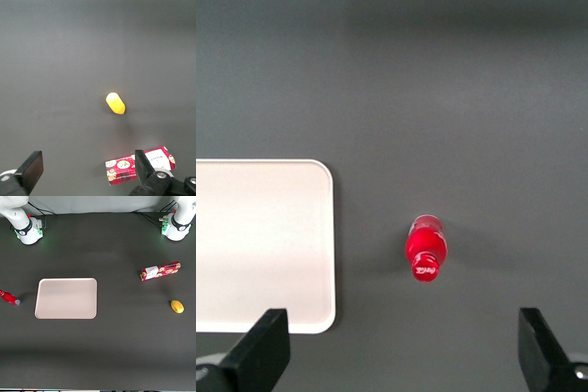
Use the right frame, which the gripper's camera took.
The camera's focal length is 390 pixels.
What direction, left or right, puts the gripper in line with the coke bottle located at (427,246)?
right
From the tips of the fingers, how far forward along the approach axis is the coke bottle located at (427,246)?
about 283 mm
